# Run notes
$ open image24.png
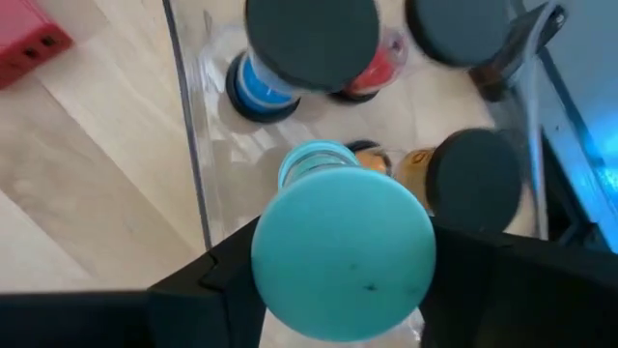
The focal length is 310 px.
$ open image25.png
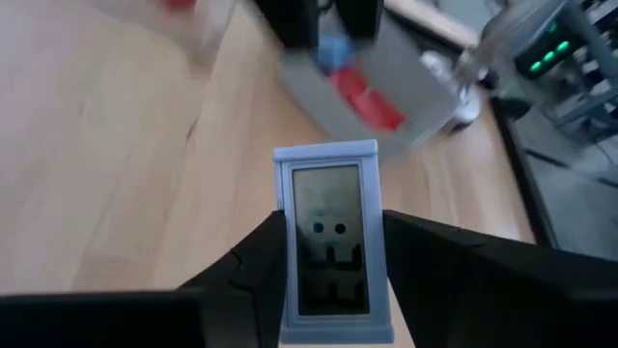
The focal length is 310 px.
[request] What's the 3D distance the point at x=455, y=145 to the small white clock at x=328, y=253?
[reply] 17.0 in
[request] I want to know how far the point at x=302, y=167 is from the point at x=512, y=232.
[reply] 17.2 in
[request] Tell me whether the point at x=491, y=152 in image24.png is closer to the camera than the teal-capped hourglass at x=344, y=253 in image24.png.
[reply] no
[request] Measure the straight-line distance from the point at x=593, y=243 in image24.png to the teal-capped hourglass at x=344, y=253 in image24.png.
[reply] 12.4 in
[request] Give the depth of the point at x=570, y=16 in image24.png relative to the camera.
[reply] 11.2 in
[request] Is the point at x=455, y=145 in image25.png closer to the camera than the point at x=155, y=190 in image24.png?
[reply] no
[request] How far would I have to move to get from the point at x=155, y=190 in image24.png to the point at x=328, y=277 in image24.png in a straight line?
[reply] 5.5 in
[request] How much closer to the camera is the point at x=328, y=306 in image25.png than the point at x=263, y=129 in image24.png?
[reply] 4.0 in
